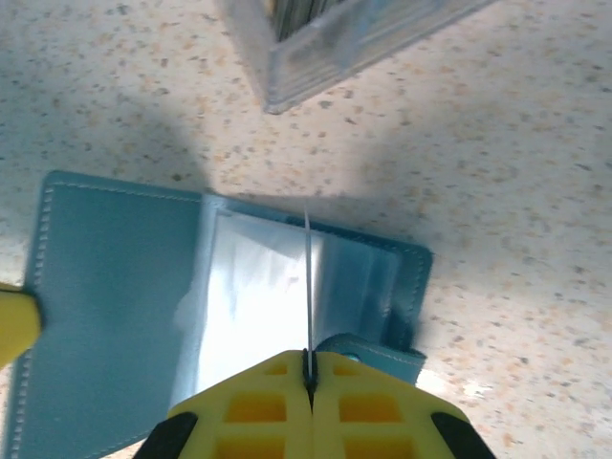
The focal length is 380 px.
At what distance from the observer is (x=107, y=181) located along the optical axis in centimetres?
12.5

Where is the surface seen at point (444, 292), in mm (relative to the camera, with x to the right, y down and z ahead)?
(54, 23, 148)

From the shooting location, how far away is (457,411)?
0.210 feet

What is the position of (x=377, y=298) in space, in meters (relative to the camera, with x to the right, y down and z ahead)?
(0.027, 0.026, 0.147)

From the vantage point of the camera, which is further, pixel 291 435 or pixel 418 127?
pixel 418 127

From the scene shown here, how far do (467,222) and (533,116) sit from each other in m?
0.044

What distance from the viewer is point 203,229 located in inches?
6.25

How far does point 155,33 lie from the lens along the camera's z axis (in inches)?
6.19

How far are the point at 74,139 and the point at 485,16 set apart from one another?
0.179 m

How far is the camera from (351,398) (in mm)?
71

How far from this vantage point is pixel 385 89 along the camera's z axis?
0.468 ft

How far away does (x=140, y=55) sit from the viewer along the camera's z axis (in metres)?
0.160

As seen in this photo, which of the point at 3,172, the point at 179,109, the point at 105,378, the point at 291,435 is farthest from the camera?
the point at 3,172

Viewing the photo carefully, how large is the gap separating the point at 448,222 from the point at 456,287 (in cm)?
2.6

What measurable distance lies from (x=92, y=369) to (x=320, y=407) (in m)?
0.105

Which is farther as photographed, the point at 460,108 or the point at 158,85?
the point at 158,85

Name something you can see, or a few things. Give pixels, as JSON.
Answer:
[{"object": "clear box", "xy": [354, 43]}]

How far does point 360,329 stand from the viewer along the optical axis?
150 millimetres
